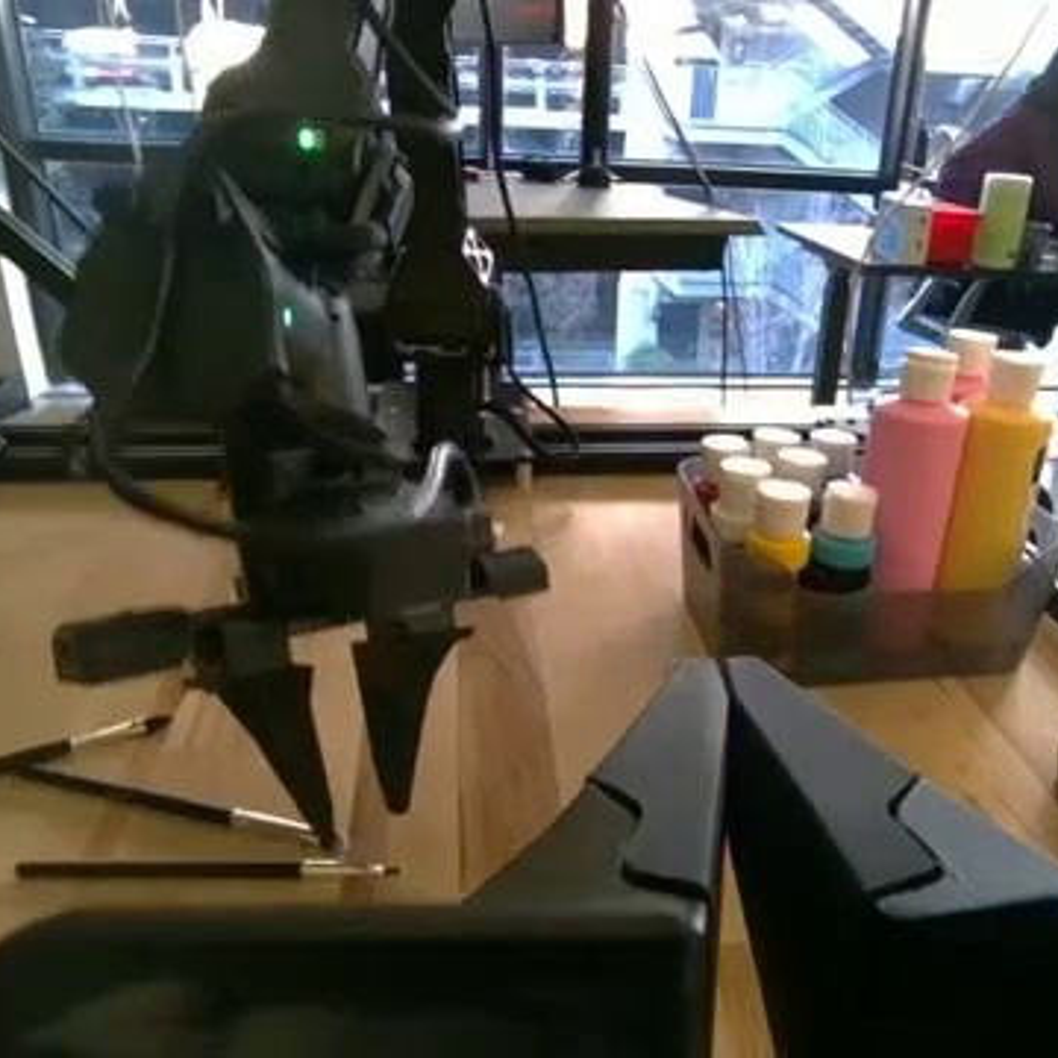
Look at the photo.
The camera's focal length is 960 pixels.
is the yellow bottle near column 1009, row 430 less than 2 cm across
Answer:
No.
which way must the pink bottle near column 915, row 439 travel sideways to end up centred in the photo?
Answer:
Left.
